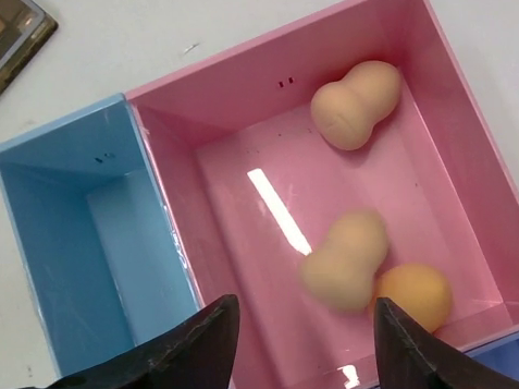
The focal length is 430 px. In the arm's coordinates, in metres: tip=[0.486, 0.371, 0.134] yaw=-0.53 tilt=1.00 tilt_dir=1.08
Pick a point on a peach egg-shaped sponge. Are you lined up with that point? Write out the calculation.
Peach egg-shaped sponge: pixel (418, 288)
Spot straight below the gripper: (321, 307)
Offset right in the picture ≈ 0.050 m
Offset up in the picture ≈ 0.010 m
Picture right, in the arm's axes = (cos(yaw), sin(yaw)) = (cos(-0.53), sin(-0.53)) = (0.863, -0.506)
Picture up, in the arm's axes = (-sin(yaw), cos(yaw)) = (0.506, 0.863)
Move = offset right · picture right + offset up · picture up = 0.050 · (0.863, -0.506) + 0.010 · (0.506, 0.863) = (0.048, -0.017) m
Target = tip + move = (0.486, 0.371) + (0.048, -0.017) = (0.534, 0.354) m
Distance to move = √(0.048² + (-0.017)²) = 0.051 m
Lined up (within 0.02 m)? 0.051 ≥ 0.02, so no
